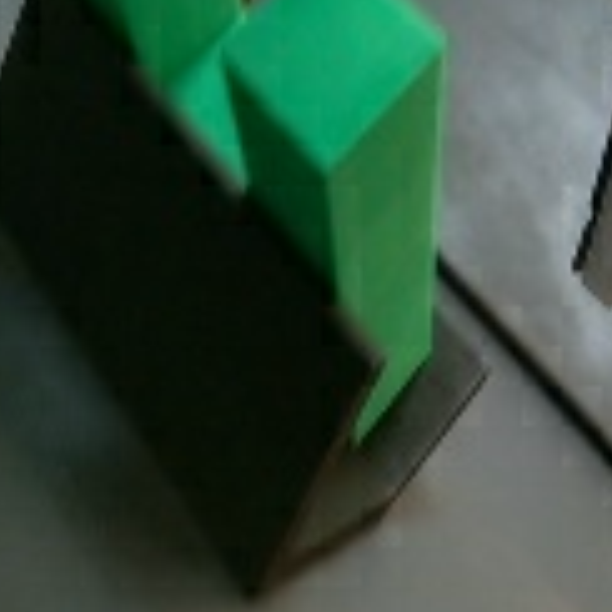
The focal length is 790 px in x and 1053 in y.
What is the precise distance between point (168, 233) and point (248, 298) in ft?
0.081

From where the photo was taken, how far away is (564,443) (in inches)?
13.33

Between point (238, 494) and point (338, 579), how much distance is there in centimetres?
3.5

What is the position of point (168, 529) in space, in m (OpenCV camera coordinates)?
(-0.028, 0.035, 0.171)

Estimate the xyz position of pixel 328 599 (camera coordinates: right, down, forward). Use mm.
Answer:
(6, 50, 183)

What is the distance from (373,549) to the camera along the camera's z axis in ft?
0.673

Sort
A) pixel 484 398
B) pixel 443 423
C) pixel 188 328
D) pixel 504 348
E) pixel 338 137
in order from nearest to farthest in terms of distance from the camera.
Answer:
pixel 338 137 → pixel 188 328 → pixel 443 423 → pixel 484 398 → pixel 504 348

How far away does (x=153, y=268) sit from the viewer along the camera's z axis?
181 mm

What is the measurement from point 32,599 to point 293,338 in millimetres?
58

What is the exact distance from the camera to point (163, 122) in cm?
17.8

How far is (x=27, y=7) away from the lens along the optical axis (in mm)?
202

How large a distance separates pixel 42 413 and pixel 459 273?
0.836 ft

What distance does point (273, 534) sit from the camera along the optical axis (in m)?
0.166

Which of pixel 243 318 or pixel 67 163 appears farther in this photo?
pixel 67 163

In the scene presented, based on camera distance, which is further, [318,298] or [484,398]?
[484,398]

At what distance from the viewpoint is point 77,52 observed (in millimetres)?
192

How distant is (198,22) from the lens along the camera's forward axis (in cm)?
19.8

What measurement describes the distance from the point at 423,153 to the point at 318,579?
3.12 inches

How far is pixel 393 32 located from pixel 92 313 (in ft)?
0.304

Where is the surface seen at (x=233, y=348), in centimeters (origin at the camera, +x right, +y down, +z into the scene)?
(-1.5, 0.7, 17.0)

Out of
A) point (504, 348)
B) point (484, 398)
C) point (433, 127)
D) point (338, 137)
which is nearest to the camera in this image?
point (338, 137)

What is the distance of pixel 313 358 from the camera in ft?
0.520

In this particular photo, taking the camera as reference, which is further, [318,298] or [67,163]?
[67,163]
